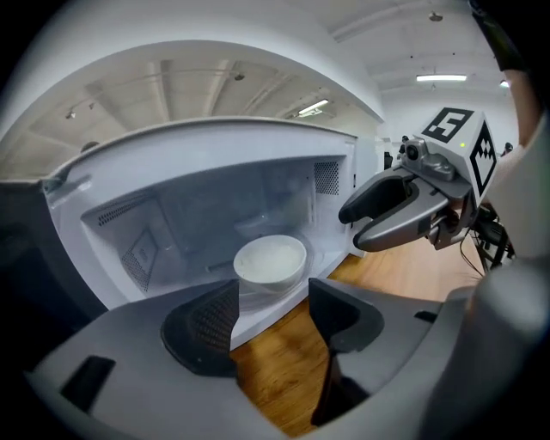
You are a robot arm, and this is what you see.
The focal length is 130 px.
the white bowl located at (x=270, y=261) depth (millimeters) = 140
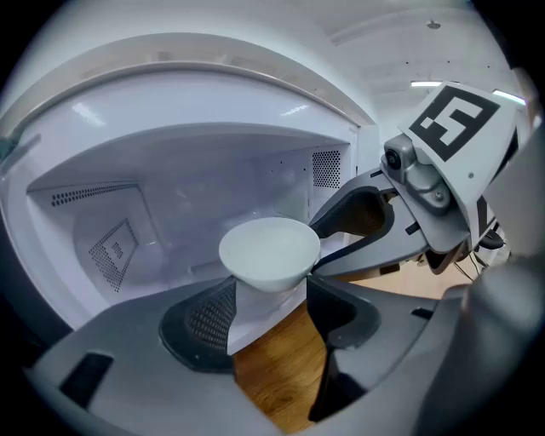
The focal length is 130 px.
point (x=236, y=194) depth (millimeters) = 349
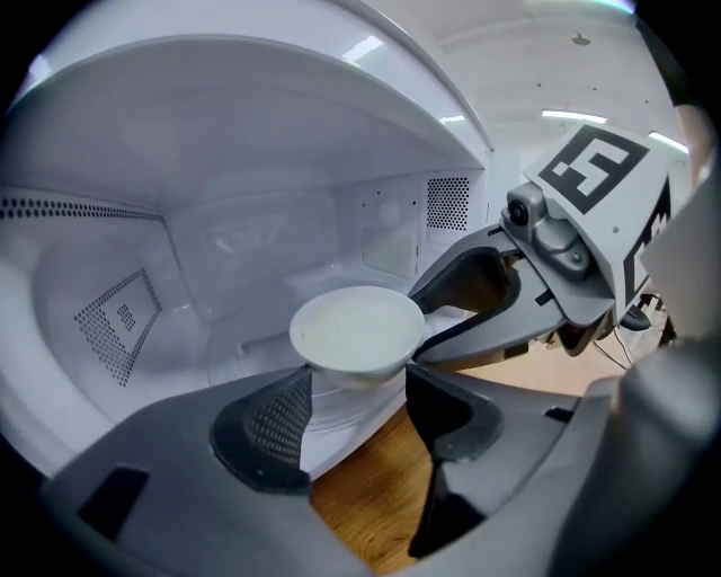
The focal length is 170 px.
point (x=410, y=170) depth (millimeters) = 167
